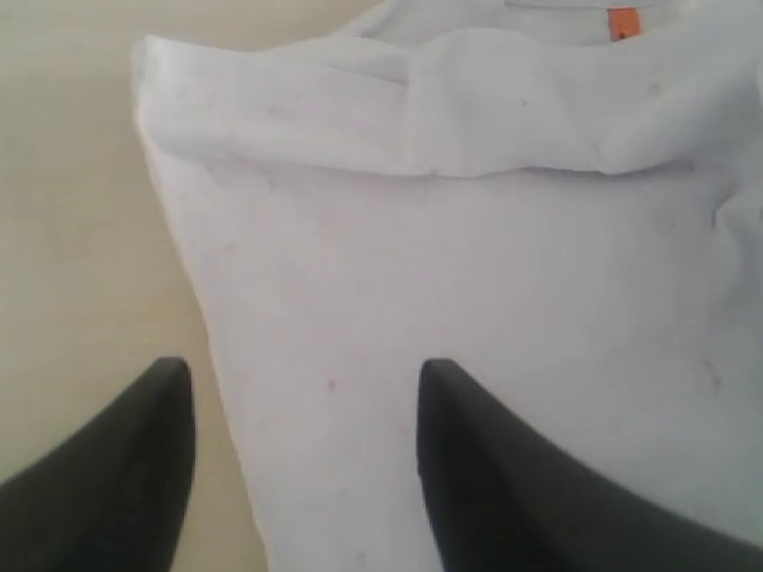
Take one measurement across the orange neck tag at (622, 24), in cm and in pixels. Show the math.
Real size ~ 1.7 cm
Endpoints: (607, 24), (642, 24)
Size in pixels = 642 - 607 = 35 px
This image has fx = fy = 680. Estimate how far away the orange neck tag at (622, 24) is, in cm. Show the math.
Depth = focal length * real size / size in pixels = 680 * 1.7 / 35 = 33.0 cm
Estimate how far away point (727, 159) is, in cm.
31.9
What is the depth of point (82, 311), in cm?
27.8
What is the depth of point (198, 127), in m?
0.288
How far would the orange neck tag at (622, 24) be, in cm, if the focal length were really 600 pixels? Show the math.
Depth = focal length * real size / size in pixels = 600 * 1.7 / 35 = 29.1 cm
